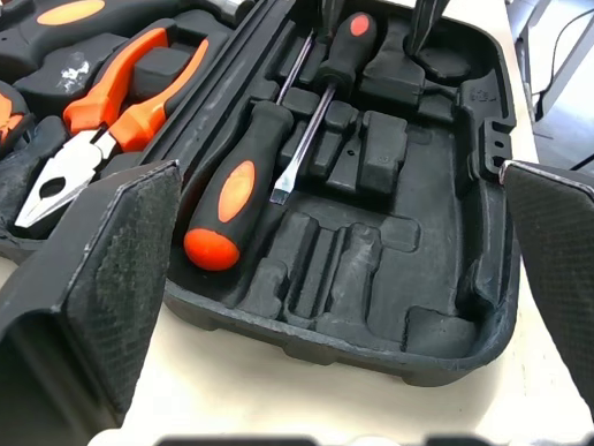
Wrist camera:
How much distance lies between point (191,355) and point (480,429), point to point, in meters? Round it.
About 0.11 m apart.
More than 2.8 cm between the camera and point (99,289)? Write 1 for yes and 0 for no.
1
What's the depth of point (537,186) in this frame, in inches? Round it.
It's 3 in away.
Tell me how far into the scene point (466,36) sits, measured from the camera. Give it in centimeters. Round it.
Looks like 29 cm.
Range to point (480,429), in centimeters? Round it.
16 cm, roughly.
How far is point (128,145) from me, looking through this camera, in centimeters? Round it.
About 20 cm.
